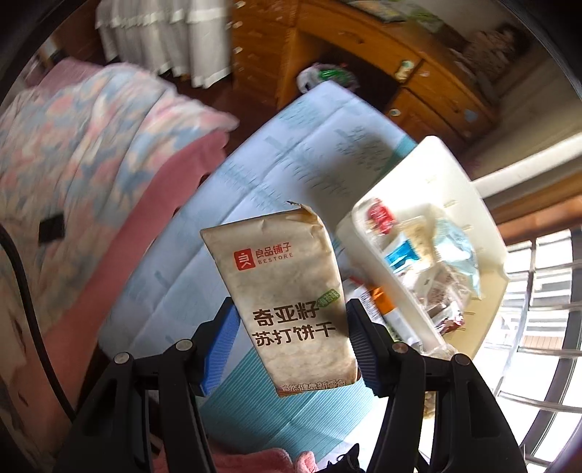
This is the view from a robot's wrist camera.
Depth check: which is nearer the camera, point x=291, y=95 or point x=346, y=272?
point x=346, y=272

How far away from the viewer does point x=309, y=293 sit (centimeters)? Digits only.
10.0

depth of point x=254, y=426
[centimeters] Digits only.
25.1

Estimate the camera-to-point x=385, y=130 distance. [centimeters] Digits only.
37.3

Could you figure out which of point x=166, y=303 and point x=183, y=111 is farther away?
point x=183, y=111

